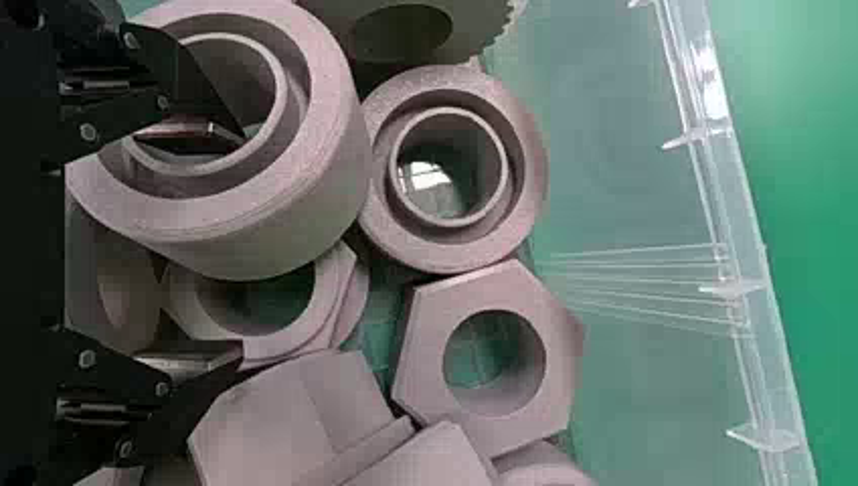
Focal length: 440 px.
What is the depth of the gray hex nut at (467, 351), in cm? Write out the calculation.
Real size ≈ 8.4 cm
Opposite edges: (402, 339), (575, 373)
Size in pixels = √((575 − 402)² + (373 − 339)²) = 176 px
Depth = focal length × real size ÷ size in pixels = 440 × 8.4 ÷ 176 = 21.0 cm
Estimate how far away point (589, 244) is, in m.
0.198
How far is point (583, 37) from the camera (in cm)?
17.4
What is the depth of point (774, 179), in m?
0.320
